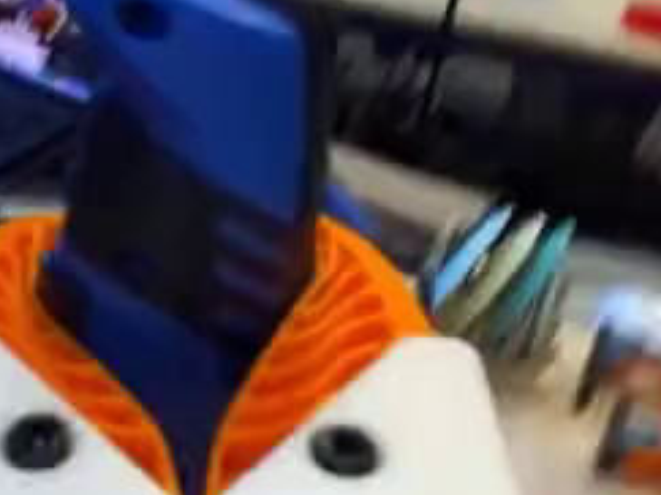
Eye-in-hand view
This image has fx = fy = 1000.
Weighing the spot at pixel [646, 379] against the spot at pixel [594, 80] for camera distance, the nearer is the spot at pixel [646, 379].
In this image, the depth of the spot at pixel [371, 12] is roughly 2.75 meters.
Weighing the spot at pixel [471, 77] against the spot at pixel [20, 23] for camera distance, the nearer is the spot at pixel [20, 23].
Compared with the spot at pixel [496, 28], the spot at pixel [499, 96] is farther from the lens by 0.89 meters.
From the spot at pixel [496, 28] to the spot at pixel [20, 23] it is 1.92 meters.
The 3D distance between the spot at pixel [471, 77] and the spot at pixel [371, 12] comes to 1.09 meters.
